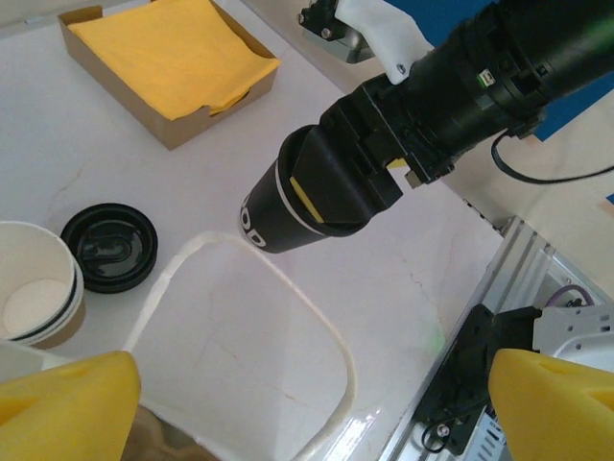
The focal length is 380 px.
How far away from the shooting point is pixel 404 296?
1.704 feet

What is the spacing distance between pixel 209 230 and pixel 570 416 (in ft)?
1.439

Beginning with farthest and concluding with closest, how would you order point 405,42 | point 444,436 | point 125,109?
1. point 125,109
2. point 444,436
3. point 405,42

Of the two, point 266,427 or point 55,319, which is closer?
point 55,319

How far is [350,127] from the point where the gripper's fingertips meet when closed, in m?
0.140

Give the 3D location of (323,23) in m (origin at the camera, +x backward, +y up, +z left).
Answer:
(-0.208, 0.114, -0.009)

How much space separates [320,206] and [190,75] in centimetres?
38.9

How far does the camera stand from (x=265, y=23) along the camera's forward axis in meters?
0.673

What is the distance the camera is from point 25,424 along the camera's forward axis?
0.200 ft

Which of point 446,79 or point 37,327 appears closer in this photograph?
point 446,79

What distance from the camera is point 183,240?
0.454m

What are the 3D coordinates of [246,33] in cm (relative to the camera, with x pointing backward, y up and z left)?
(-56.8, 29.8, 9.3)

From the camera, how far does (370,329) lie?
0.481 m

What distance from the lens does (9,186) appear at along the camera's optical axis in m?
0.416

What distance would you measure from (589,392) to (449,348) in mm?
476

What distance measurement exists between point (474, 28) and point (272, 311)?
1.174 ft

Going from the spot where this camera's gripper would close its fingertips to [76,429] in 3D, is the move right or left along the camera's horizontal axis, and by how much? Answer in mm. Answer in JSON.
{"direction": "left", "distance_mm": 46}

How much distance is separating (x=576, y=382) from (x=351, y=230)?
17.8cm

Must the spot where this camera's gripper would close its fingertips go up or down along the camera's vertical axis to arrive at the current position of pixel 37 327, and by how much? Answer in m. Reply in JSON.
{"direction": "down", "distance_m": 0.039}

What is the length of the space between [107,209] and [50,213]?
84 millimetres

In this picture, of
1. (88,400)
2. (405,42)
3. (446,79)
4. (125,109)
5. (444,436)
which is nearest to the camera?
(88,400)

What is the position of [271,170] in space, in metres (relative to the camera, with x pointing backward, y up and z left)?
(-0.287, 0.045, 0.028)

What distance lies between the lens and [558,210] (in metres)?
0.616

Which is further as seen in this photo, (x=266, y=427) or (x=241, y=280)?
(x=241, y=280)

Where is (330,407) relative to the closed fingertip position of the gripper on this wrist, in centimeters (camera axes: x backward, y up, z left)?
(-33.0, -16.6, -2.4)

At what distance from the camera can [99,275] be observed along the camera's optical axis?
376 millimetres

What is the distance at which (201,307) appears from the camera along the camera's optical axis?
42.7 cm
